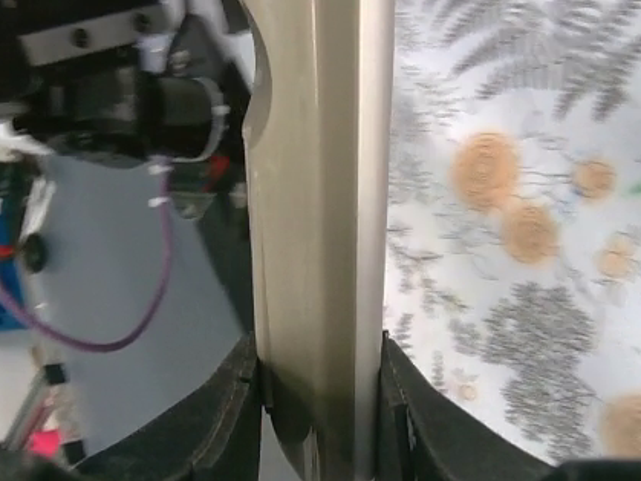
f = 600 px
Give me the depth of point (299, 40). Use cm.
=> about 9.2 cm
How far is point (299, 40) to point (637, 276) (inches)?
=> about 8.6 in
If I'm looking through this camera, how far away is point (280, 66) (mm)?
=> about 95 mm
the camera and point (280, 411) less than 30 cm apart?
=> yes
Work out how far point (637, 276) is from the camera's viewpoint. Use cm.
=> about 25.4 cm
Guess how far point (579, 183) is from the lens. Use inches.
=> about 10.8 in
